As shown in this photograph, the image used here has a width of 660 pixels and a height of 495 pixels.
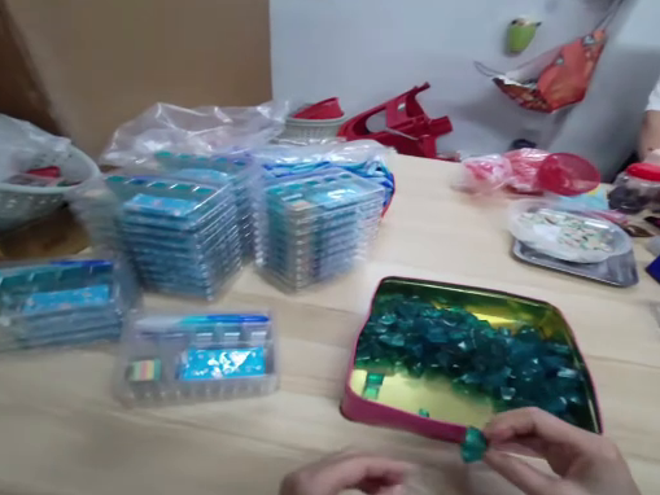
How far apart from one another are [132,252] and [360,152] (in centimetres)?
50.4

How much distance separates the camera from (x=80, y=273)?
0.453m

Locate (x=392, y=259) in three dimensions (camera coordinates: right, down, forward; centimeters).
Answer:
(10.5, 2.7, 66.2)

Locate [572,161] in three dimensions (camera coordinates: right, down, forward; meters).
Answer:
(0.584, -0.271, 0.965)

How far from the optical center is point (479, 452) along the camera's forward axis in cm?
27.4

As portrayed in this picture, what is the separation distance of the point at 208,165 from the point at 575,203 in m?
0.780

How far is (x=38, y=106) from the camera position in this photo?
0.632m

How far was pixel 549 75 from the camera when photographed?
154.4 cm

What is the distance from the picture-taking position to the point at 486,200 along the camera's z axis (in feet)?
3.091

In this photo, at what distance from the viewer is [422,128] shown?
1678mm

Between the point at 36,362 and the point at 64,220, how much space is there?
263 mm

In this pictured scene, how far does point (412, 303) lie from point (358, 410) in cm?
19.4

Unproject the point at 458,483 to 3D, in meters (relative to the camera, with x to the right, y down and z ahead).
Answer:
(0.115, 0.280, 0.340)

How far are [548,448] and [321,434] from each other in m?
0.199

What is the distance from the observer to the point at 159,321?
42.9 centimetres

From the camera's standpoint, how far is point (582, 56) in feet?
4.891

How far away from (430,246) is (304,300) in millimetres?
286

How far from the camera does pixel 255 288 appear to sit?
585mm
